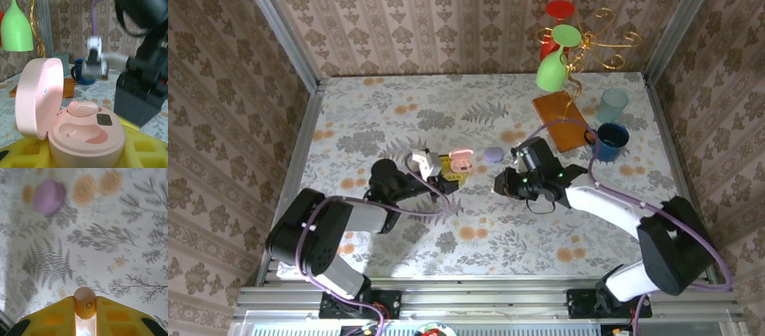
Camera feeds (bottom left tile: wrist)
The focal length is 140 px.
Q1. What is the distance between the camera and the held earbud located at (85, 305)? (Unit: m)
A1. The held earbud located at (85, 305) sits about 0.086 m away.

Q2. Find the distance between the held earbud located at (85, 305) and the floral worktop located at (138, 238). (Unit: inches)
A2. 4.0 in or so.

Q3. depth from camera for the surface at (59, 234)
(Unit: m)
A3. The surface at (59, 234) sits about 0.229 m away.

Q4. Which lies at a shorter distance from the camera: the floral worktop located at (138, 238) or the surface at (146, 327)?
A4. The closer one is the surface at (146, 327).

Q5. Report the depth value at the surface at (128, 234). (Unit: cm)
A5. Close to 15.9 cm.

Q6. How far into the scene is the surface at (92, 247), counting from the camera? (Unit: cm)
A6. That's 19.1 cm.

